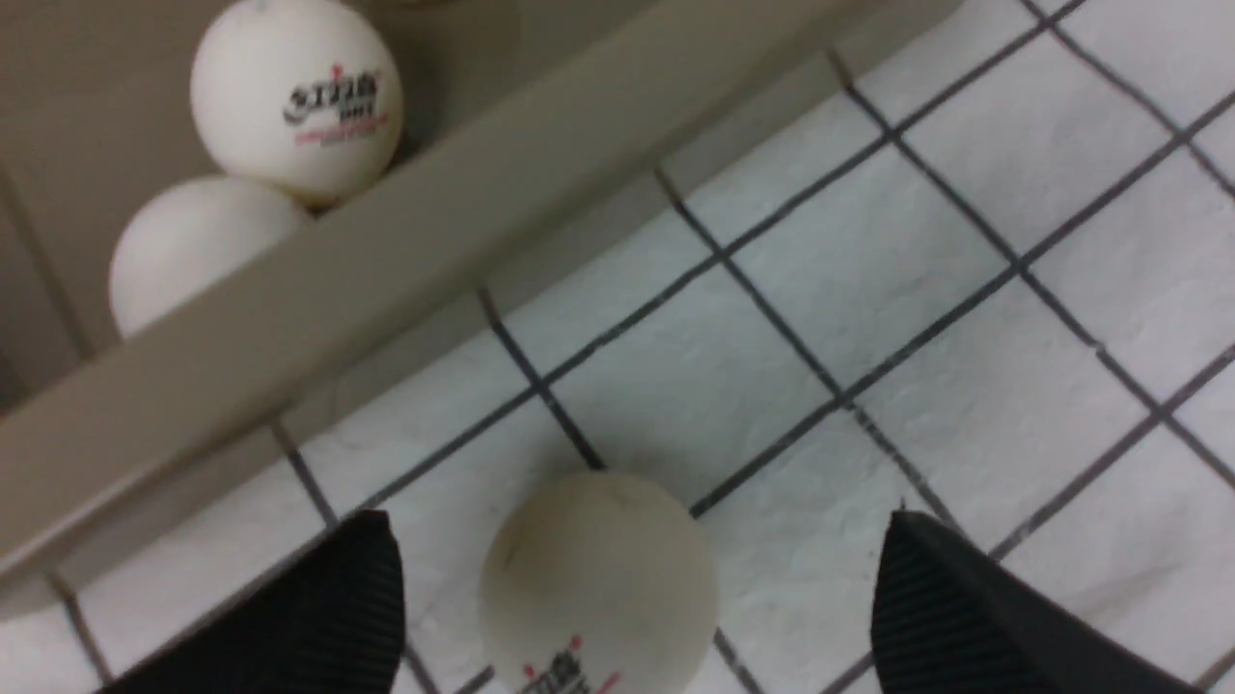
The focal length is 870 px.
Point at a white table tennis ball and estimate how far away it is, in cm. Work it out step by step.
Pixel: (598, 579)
Edges: (480, 583), (715, 583)
Size in pixels = 715 - 480 = 235 px
Real size ≈ 3.7 cm
Depth = focal length * real size / size in pixels = 870 * 3.7 / 235 = 13.7 cm
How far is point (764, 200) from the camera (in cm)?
18.5
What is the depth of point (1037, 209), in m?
0.183
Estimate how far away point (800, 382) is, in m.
0.171
